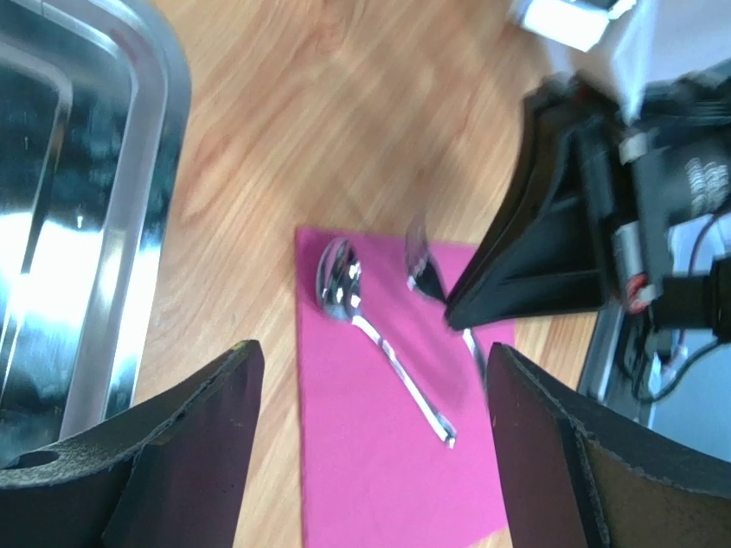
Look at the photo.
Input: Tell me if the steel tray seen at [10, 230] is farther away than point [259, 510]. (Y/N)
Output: N
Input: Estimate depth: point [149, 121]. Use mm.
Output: 229 mm from the camera.
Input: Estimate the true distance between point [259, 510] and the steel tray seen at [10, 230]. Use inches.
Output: About 6.2 in apart.
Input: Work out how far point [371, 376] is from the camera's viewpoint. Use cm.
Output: Close to 31.3 cm.
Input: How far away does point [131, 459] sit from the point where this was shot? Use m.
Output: Its depth is about 0.073 m.
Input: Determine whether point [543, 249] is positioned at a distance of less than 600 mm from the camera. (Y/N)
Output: Y
